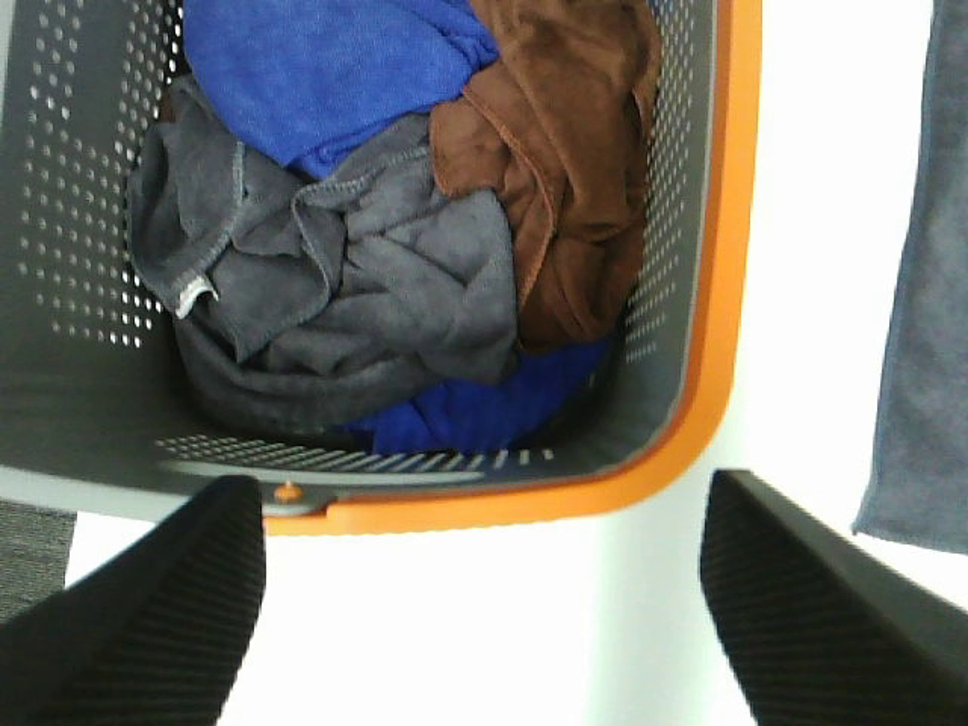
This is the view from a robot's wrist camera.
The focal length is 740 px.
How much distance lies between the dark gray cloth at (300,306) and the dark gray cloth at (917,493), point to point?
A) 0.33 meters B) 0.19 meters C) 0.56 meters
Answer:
A
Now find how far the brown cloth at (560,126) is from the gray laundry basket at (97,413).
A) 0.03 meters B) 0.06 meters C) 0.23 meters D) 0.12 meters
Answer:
C
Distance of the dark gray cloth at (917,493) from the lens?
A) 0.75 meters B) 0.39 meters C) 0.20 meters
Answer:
B
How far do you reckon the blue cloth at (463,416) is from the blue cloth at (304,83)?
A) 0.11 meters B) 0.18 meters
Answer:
B
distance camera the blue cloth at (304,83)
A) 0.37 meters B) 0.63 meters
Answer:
A
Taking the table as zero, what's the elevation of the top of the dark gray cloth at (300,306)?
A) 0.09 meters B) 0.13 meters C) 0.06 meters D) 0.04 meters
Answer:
A
